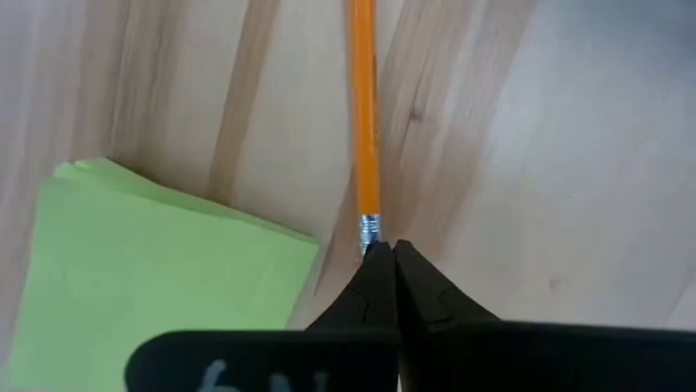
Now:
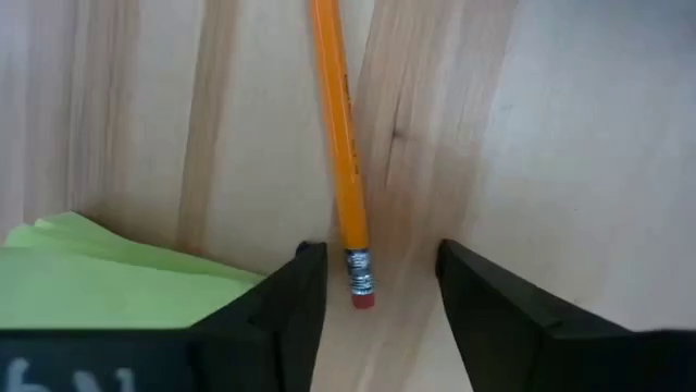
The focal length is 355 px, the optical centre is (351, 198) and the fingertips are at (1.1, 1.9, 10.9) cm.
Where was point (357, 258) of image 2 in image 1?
[366, 224]
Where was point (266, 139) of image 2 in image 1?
[296, 115]
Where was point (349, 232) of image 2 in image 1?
[363, 197]
